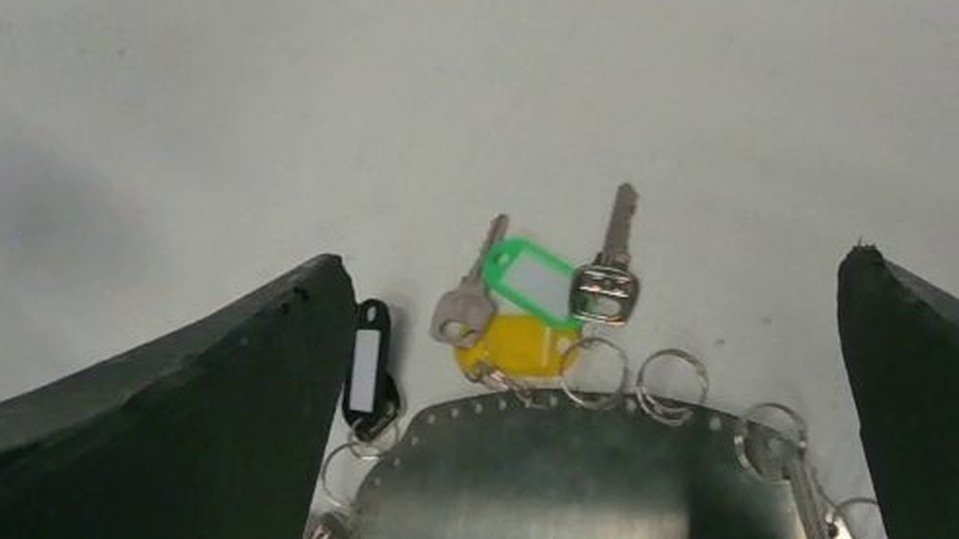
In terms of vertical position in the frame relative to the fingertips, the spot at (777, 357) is further down.
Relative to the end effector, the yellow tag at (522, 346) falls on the left.
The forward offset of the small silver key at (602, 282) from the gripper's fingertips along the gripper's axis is 8.0 cm.
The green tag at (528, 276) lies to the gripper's left.
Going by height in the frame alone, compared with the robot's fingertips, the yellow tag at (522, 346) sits lower.
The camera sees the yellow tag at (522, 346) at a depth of 30.4 cm.
